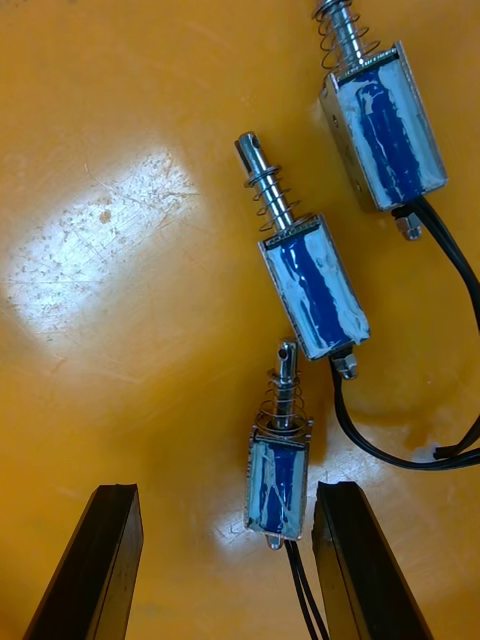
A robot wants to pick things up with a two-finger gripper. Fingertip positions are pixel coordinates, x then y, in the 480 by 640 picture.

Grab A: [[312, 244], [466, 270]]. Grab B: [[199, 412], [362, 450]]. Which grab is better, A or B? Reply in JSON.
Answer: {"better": "B", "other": "misses"}

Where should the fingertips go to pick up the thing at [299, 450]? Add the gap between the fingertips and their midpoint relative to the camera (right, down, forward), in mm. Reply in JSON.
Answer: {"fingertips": [[209, 419], [348, 437]], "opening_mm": 38, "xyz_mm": [13, 32, 108]}

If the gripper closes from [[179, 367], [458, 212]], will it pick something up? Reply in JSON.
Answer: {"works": false, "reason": "blocked"}

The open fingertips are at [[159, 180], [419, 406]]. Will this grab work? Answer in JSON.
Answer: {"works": true}

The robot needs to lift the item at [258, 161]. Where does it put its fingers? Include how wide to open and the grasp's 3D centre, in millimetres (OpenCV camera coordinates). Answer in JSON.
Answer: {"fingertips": [[170, 218], [439, 365]], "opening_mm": 78, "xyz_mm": [20, -4, 98]}

